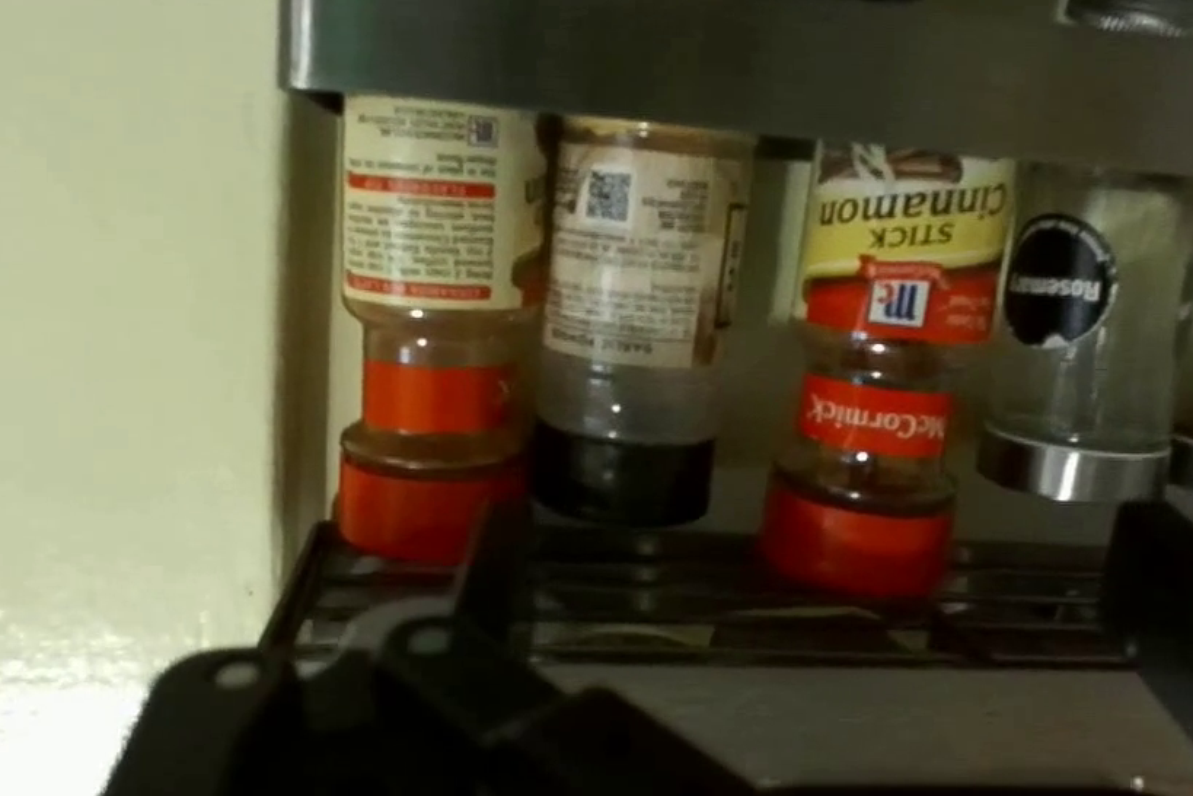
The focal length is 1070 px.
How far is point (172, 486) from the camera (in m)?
0.253
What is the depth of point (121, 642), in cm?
26.0
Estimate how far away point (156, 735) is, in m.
0.099
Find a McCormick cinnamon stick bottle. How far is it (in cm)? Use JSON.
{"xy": [440, 161], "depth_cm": 21.4}
